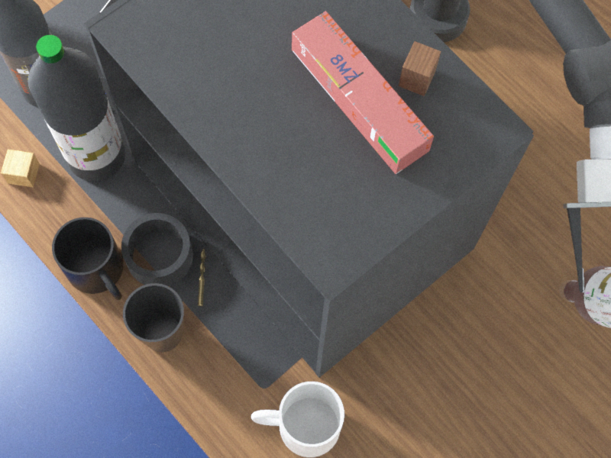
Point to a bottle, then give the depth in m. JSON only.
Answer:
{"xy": [76, 110], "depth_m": 1.269}

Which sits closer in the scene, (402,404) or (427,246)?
(427,246)

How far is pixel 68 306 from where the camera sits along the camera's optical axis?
2356mm

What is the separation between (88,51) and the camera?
154.9cm

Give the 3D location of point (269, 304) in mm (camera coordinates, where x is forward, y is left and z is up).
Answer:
(1404, 51, -106)

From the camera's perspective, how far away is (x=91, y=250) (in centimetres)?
143.2

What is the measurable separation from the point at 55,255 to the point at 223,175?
379mm

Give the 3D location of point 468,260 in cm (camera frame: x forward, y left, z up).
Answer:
(144.0, -23.5, -4.6)

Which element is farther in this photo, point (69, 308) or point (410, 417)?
point (69, 308)

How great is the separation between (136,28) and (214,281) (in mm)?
424

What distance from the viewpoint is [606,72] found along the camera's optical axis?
1213 mm

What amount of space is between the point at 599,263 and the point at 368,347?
14.12 inches

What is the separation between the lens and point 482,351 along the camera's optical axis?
1394 mm

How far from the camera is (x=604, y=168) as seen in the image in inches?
48.53

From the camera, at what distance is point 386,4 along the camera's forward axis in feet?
3.766

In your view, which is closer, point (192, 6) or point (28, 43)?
point (192, 6)

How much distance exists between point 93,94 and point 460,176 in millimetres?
492

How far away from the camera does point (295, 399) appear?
1.342 meters

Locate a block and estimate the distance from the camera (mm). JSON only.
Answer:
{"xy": [419, 68], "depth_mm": 1071}
